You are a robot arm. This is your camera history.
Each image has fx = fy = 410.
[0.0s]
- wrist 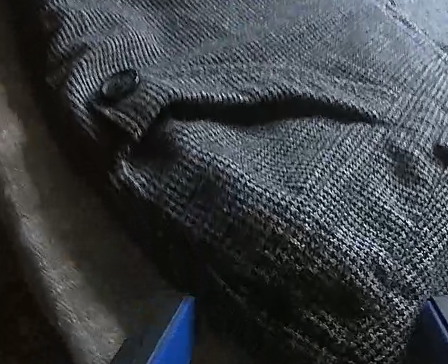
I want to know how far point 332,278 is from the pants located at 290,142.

58mm

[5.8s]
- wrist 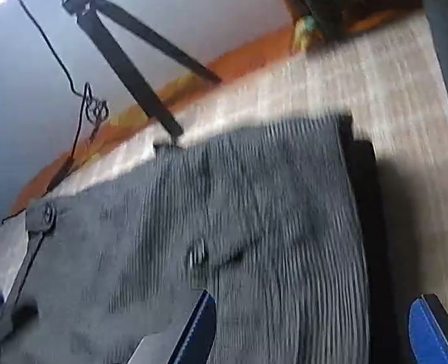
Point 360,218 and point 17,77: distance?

494mm

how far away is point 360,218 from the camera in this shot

172mm

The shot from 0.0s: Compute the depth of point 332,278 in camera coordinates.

104mm

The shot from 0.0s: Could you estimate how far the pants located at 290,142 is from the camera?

146mm

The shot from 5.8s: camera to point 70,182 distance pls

518mm

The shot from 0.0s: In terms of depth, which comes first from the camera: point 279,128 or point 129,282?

Point 129,282

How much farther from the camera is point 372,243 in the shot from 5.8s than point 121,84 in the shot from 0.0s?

34mm

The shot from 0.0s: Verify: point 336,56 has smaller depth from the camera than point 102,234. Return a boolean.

False

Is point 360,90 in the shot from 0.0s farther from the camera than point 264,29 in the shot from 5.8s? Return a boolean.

False

